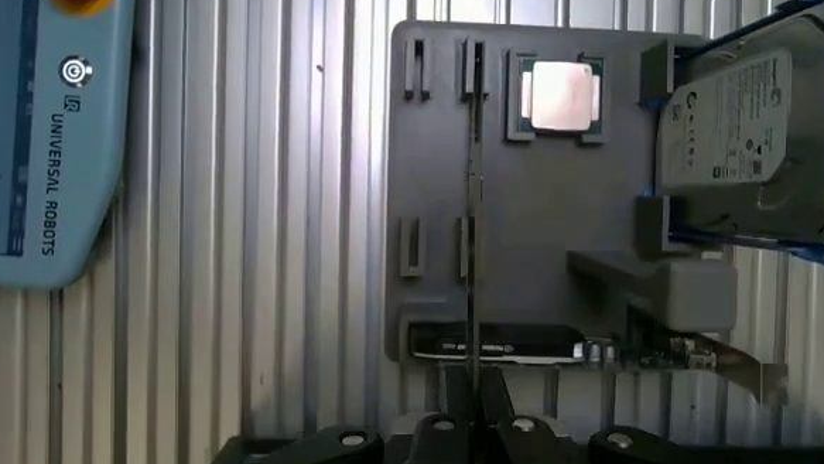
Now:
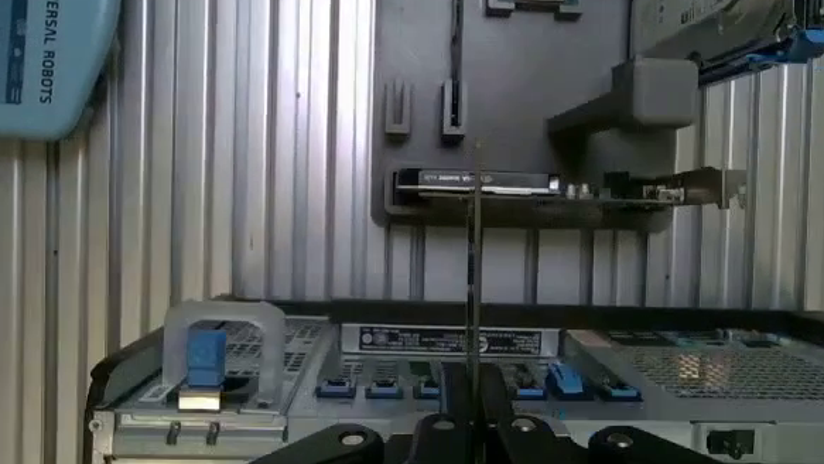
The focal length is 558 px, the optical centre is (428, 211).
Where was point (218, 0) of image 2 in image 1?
[225, 128]
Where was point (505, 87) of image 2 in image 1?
[524, 217]
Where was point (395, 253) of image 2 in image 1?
[409, 390]
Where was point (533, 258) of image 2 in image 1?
[552, 390]
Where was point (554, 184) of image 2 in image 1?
[578, 351]
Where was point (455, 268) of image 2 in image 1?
hidden
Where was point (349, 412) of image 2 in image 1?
out of view
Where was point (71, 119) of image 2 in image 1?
[74, 269]
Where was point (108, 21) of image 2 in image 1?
[111, 168]
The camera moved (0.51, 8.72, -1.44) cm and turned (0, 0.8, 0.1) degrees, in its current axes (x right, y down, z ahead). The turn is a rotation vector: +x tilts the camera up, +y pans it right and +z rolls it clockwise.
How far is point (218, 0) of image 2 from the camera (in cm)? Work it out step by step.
Match in image 1: (225, 128)
Lens distortion: small
Corrected for the turn = (225, 128) rotated by (0, -0.8, -0.1) degrees = (216, 128)
Parallax in y = 128 − 0 = 128 px
Pixels from centre = 128 − 211 = -83 px
Depth = (focal length × move down − pixels from centre × move ahead) / parallax = (558 × 8.72 − (-83) × (-1.44)) / 128 = (4865.76 − 119.52) / 128 = 4746.24 / 128 = 37.1 cm
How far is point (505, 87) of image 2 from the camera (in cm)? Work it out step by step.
Match in image 1: (524, 217)
Lens distortion: small
Corrected for the turn = (524, 217) rotated by (0, -0.8, -0.1) degrees = (516, 217)
Parallax in y = 217 − 87 = 130 px
Pixels from centre = 217 − 211 = 6 px
Depth = (focal length × move down − pixels from centre × move ahead) / parallax = (558 × 8.72 − 6 × (-1.44)) / 130 = (4865.76 − (-8.64)) / 130 = 4874.4 / 130 = 37.5 cm
